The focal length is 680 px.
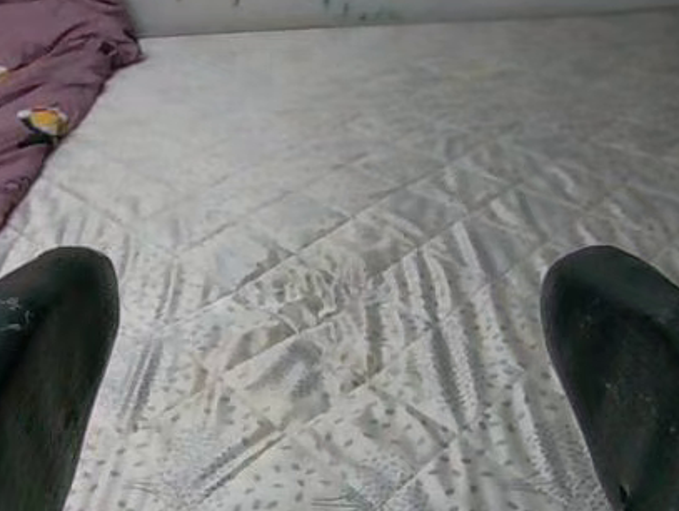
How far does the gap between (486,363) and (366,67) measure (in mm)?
696

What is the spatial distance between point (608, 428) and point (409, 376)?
1.709ft

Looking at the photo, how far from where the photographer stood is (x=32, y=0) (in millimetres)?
1214

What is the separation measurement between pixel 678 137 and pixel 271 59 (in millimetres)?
664

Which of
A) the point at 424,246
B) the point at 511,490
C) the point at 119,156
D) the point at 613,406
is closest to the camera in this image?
the point at 613,406

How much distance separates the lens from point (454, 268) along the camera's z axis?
72.0 cm

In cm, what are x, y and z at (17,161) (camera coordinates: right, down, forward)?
(-43.9, -12.8, 89.2)

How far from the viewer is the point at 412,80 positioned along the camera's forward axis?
3.648 ft

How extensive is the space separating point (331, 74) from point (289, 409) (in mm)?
723

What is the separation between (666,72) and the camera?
1.117 meters

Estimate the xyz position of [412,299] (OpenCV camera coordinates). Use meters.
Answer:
(0.072, 0.044, 0.682)

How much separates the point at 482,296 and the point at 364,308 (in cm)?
11.8

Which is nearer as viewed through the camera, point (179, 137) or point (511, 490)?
point (511, 490)

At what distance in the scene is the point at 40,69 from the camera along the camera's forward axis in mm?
1084

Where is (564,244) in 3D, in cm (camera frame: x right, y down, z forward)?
(24.3, -1.1, 75.1)

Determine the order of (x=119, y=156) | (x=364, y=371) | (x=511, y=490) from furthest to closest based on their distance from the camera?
(x=119, y=156) → (x=364, y=371) → (x=511, y=490)

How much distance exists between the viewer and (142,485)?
1.684ft

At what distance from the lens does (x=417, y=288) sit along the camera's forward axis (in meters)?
0.696

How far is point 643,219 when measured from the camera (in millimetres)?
788

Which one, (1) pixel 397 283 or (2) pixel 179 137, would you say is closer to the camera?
(1) pixel 397 283

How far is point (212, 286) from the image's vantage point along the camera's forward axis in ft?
2.309

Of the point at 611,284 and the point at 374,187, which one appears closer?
the point at 611,284

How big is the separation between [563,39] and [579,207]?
565mm
